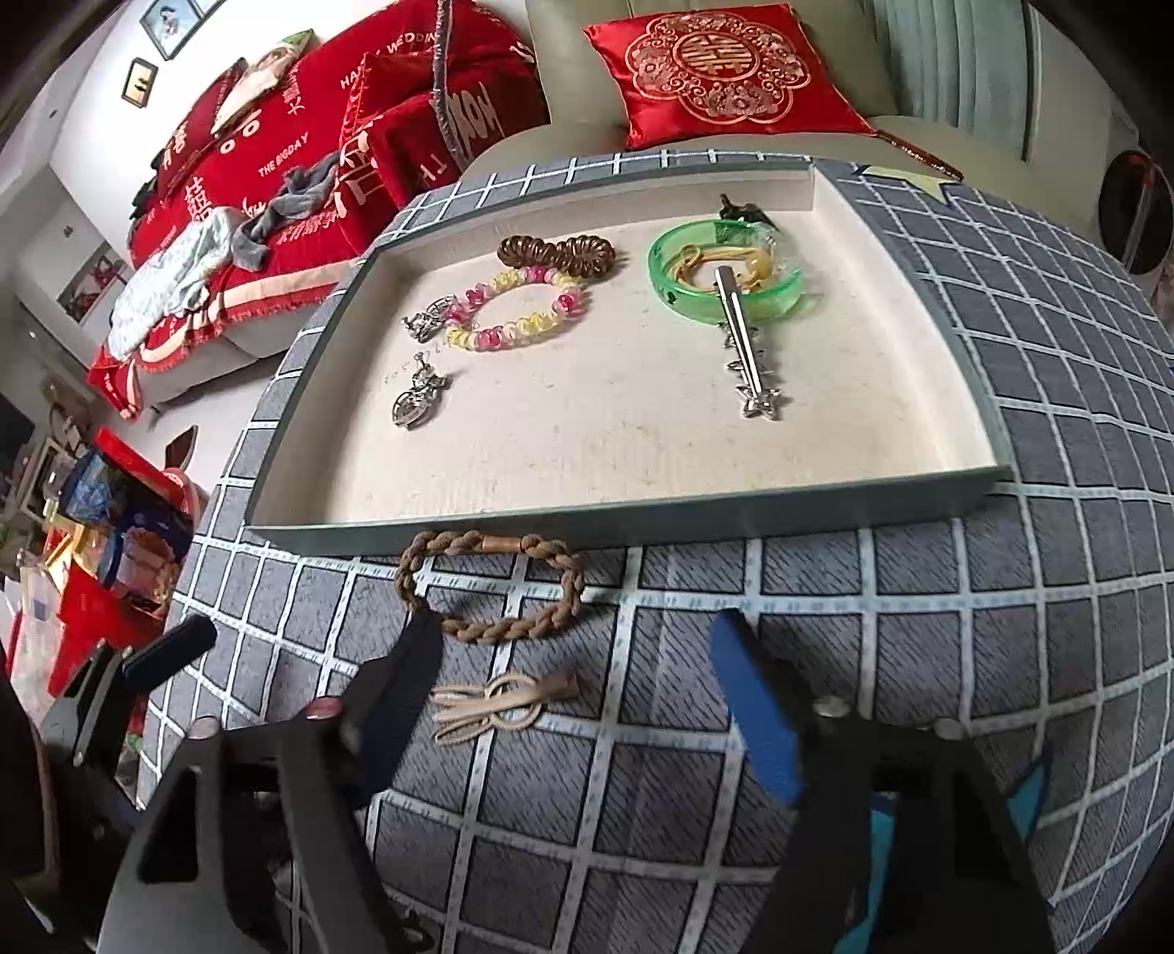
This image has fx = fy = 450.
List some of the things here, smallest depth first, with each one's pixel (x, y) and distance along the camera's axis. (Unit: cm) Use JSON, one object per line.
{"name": "brown braided hair tie", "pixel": [556, 553], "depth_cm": 12.9}
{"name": "beige hair clip", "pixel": [511, 701], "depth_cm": 13.1}
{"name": "silver pendant", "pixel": [759, 400], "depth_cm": 15.0}
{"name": "green bangle", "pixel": [766, 305], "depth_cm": 16.4}
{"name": "shallow box tray", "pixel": [625, 425], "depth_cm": 16.6}
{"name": "yellow hair tie", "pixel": [680, 268], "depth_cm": 18.9}
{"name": "colorful beaded bracelet", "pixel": [569, 304], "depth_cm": 19.7}
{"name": "silver pendant", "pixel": [414, 405], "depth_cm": 19.9}
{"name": "brown spiral hair tie", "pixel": [513, 251], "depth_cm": 20.5}
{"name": "brown spiral hair tie", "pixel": [588, 256], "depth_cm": 20.6}
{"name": "brown braided hair tie", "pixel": [581, 256], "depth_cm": 20.6}
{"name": "silver pendant", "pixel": [421, 326], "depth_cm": 22.6}

